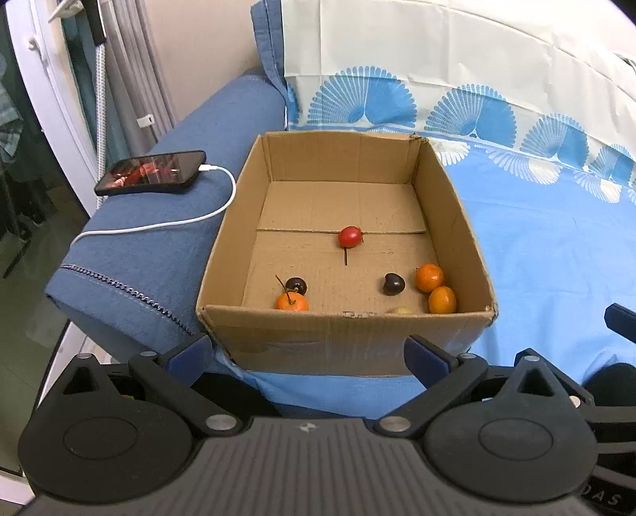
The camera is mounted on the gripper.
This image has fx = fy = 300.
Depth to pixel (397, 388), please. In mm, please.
I'd say 324 mm.
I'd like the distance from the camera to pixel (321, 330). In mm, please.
Approximately 260 mm.
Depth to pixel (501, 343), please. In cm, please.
Somewhere near 33.6 cm.
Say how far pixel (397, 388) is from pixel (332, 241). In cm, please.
Roughly 23.3 cm.
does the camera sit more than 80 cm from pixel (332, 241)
no
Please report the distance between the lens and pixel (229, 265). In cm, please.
Looks like 33.8 cm.
